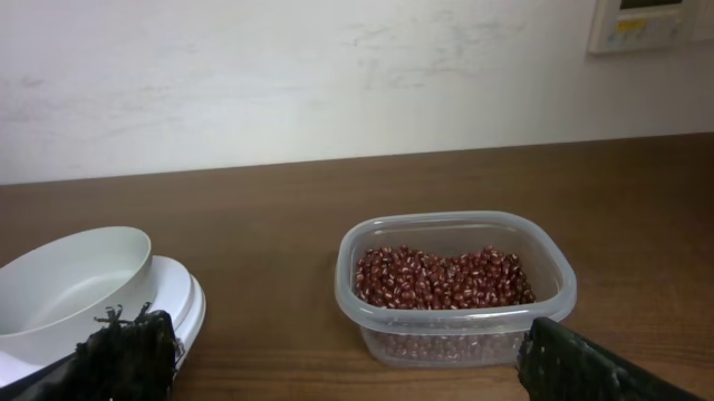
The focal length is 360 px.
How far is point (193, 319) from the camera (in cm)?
30.3
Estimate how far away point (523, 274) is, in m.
0.287
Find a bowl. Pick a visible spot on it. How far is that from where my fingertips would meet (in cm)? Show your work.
Where the fingertips would meet: at (353, 332), depth ~ 9.5 cm
Bowl: at (462, 338), depth ~ 23.5 cm
Forward = object depth - fingertip depth = 23.5 - 9.5 = 14.0 cm
Right of the fingertips ~ 7.1 cm
Down from the fingertips ~ 5.5 cm
Total distance = sqrt(forward**2 + right**2 + down**2) = sqrt(14.0**2 + 7.1**2 + 5.5**2) = 16.6 cm
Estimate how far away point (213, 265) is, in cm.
40.2
